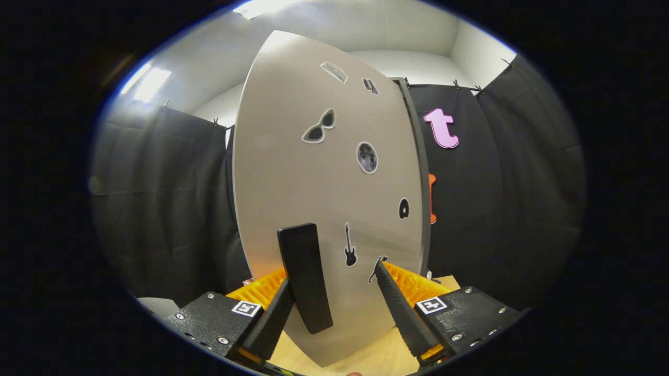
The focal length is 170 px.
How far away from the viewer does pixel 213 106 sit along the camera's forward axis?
143.2 cm

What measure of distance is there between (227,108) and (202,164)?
917 millimetres

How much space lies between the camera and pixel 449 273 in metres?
0.771

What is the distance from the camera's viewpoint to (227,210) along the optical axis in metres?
1.050

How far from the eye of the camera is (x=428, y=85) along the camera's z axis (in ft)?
2.537

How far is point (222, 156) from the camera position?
3.543 ft

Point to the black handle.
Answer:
(306, 277)

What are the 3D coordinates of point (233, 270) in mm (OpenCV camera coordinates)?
(-773, 637, 957)

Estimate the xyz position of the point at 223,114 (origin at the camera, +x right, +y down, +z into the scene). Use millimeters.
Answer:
(-1225, -980, 1303)

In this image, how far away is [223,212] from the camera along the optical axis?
3.375 ft

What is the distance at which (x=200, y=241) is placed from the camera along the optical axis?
32.66 inches

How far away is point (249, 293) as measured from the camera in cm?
8.4

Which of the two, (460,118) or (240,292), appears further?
(460,118)

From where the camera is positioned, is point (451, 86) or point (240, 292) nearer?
point (240, 292)

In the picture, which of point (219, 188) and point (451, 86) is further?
point (219, 188)

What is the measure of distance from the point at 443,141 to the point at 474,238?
660 millimetres

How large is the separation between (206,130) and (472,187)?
1885 mm

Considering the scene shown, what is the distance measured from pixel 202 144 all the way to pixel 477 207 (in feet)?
6.219
